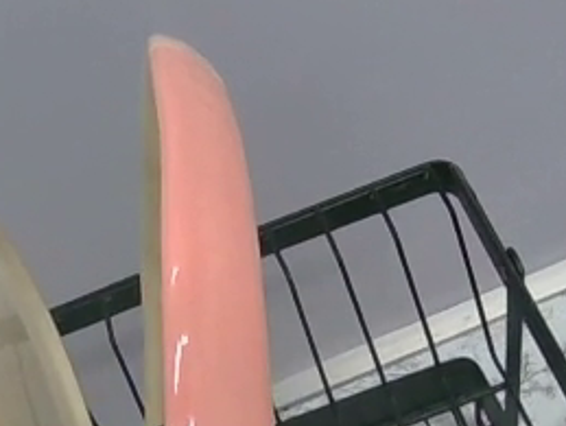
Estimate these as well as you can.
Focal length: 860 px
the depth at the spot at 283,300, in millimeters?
516 mm.
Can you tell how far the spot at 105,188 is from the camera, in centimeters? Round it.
42 cm.
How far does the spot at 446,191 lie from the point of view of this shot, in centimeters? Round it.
34 cm.
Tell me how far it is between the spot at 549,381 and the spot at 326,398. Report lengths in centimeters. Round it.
14 cm.
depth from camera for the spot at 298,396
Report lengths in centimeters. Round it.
55 cm.
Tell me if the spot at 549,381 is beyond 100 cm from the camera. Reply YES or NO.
NO.
